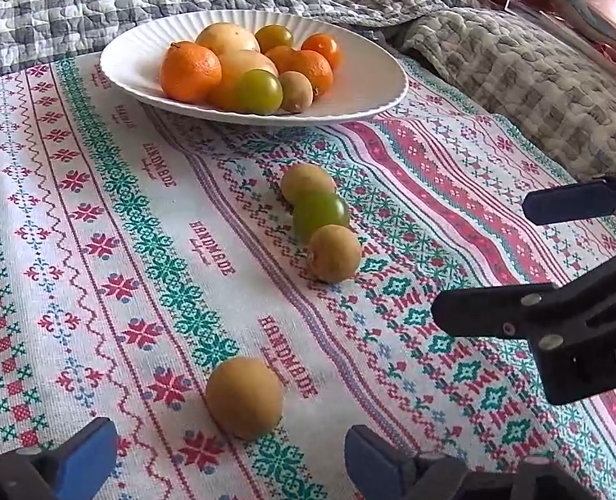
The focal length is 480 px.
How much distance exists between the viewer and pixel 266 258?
0.228m

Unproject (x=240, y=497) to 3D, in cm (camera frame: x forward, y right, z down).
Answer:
(14.4, -2.1, 8.3)

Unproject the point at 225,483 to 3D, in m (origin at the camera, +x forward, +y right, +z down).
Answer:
(0.147, -0.026, 0.079)

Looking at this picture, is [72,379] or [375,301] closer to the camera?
[72,379]

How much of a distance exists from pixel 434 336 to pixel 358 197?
0.100 m

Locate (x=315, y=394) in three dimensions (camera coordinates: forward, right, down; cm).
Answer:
(18.0, 0.3, 5.6)

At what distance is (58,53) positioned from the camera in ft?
1.133

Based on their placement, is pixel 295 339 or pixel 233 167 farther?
pixel 233 167

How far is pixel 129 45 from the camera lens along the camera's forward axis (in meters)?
0.319

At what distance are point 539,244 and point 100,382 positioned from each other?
258 mm

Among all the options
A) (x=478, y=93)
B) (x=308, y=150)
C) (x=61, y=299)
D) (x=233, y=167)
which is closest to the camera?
(x=61, y=299)

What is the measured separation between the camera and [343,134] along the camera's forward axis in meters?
0.310

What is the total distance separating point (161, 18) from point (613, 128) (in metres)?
0.395

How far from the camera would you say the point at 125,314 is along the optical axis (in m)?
0.190

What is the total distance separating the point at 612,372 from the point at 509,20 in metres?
0.510

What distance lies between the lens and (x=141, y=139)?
277 millimetres

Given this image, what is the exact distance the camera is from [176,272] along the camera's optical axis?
213mm

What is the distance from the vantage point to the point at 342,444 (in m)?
0.167

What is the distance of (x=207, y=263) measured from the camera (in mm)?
220

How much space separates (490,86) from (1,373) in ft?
1.506

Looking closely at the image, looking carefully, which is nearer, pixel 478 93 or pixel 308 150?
pixel 308 150

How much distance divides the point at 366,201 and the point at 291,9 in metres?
0.263

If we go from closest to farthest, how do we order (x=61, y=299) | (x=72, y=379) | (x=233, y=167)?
(x=72, y=379) → (x=61, y=299) → (x=233, y=167)
